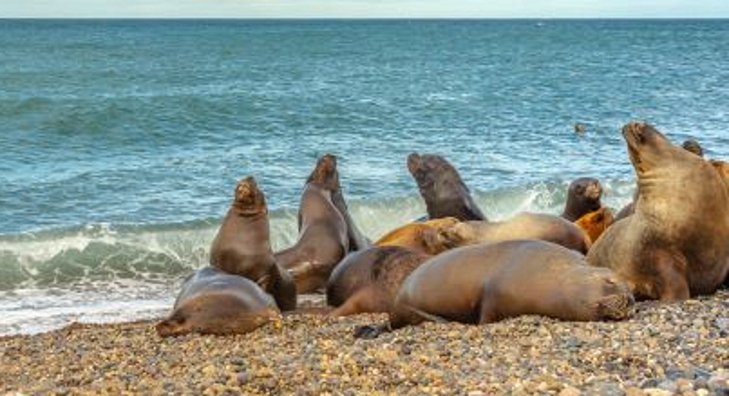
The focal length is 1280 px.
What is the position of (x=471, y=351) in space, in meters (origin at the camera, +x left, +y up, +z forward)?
(-0.64, -0.92, 7.63)

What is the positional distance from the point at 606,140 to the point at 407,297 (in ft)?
67.1

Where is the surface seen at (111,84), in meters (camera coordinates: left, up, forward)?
(8.74, 3.94, 44.56)

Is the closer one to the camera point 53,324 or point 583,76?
point 53,324

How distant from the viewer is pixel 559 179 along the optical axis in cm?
2180

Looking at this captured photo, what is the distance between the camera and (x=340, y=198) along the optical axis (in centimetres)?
1508

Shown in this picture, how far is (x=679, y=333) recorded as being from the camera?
7592 mm

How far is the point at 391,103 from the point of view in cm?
3854

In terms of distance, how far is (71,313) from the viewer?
41.8 feet

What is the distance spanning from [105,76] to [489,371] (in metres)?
43.1

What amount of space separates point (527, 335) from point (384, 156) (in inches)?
709

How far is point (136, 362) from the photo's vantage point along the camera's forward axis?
8.81 metres

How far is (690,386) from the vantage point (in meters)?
5.57

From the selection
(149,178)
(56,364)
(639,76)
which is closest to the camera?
(56,364)

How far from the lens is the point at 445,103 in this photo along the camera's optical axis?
127ft

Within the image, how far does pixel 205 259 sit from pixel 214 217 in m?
1.98

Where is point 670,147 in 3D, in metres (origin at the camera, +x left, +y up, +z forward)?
(-2.32, 0.38, 9.62)

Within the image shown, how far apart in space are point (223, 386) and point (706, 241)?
3.88 metres

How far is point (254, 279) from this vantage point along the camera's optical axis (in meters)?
11.8

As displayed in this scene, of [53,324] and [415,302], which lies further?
[53,324]

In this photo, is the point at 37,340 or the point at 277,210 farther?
the point at 277,210

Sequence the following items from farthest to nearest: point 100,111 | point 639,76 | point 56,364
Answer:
point 639,76 > point 100,111 > point 56,364

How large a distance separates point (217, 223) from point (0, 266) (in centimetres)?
326
